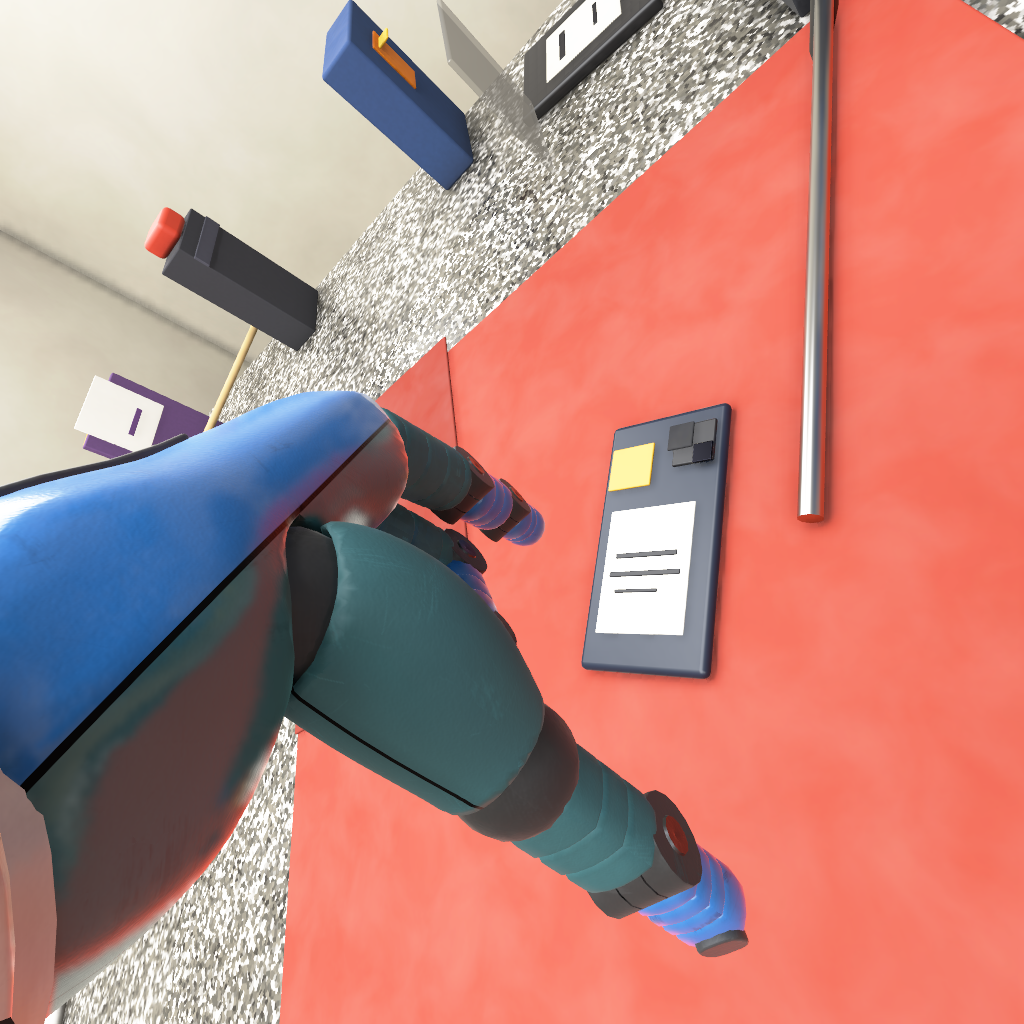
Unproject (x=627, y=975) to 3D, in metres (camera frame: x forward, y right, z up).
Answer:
(0.297, 0.053, -0.212)

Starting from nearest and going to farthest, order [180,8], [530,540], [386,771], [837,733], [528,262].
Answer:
[386,771] → [530,540] → [837,733] → [528,262] → [180,8]

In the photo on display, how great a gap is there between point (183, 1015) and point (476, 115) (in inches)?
39.54

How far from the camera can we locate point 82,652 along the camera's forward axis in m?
0.056

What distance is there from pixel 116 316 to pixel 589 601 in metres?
2.039

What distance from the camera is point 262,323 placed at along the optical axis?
0.932 meters

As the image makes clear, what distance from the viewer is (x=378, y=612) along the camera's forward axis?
0.083 metres

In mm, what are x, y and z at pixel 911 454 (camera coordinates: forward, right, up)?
(292, 180, 26)

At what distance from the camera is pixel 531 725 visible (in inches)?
3.83

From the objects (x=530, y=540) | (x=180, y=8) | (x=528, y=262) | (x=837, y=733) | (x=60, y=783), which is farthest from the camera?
(x=180, y=8)

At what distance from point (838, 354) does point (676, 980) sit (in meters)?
0.306

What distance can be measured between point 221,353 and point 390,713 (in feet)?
7.659

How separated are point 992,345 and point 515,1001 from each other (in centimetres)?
38.8

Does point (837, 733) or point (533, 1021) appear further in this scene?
point (533, 1021)

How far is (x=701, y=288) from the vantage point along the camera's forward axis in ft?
1.380

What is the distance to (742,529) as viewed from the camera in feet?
1.108

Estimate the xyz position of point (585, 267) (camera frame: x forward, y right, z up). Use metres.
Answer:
(0.518, 0.059, 0.196)

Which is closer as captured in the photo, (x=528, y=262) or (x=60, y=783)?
(x=60, y=783)

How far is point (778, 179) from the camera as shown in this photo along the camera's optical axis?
0.408 meters

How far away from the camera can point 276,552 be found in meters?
0.078

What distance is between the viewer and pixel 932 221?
32.6 cm

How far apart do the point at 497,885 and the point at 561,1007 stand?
0.067 metres

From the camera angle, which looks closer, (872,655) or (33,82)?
(872,655)
